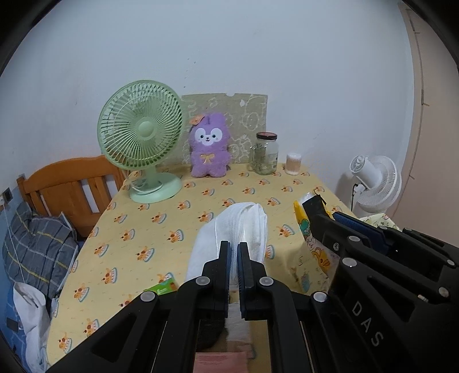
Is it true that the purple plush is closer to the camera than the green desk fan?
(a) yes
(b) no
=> b
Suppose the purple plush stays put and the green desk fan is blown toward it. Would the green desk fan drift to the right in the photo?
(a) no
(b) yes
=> b
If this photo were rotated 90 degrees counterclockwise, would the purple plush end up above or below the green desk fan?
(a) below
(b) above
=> b
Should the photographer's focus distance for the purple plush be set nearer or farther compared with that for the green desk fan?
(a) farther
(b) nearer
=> a
